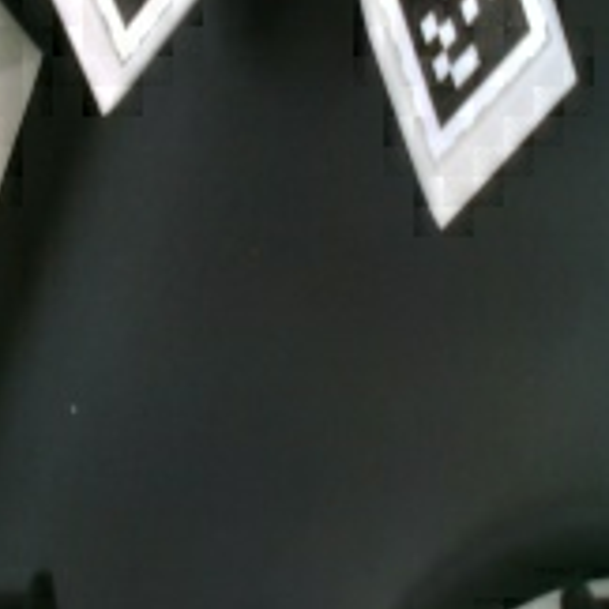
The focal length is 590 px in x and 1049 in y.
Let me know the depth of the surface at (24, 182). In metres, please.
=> 0.160
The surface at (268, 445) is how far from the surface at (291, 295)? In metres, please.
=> 0.027
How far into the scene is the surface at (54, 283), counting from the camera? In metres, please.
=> 0.165
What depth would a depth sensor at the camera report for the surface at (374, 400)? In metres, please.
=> 0.173
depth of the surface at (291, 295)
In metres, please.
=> 0.167
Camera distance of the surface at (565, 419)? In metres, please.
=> 0.176
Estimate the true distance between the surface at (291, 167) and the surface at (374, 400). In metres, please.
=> 0.045
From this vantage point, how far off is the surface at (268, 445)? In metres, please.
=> 0.175
